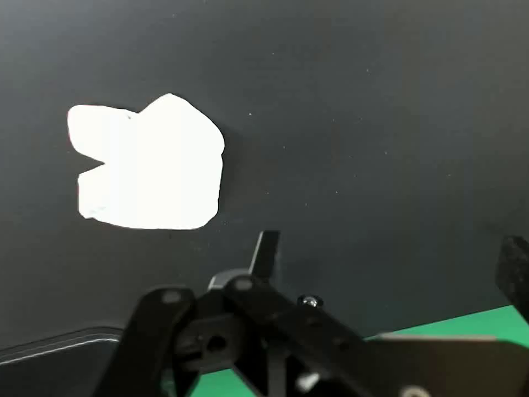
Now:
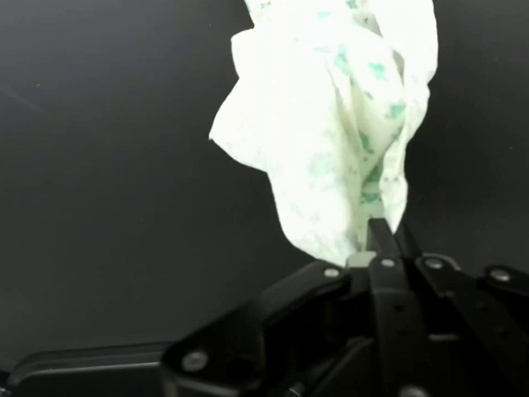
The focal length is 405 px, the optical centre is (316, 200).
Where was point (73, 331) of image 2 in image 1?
[16, 335]
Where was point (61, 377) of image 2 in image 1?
[14, 365]
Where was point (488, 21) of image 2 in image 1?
[233, 136]
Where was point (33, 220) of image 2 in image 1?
out of view
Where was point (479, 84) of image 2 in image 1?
[239, 165]
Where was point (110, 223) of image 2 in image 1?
[28, 266]
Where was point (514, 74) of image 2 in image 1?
[256, 159]
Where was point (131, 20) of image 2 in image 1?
[14, 155]
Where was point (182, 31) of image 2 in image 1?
[50, 157]
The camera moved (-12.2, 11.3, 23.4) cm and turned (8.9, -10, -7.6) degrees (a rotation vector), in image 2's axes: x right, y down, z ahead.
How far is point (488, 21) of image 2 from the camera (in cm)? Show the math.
Same point in image 1: (233, 136)
Lens distortion: small
Without the rotation = (233, 136) rotated by (-8.9, 10, 7.6) degrees = (310, 195)
Parallax in x = 310 − 488 = -178 px
Pixels from centre = 310 − 316 = -6 px
Depth = (focal length × move right − pixels from centre × move ahead) / parallax = (405 × (-12.2) − (-6) × 23.4) / (-178) = (-4941 − (-140.4)) / (-178) = -4800.6 / (-178) = 27.0 cm
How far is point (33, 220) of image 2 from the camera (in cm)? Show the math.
Same point in image 1: out of view, so can't triangulate
Depth by eye ≈ 37.4 cm
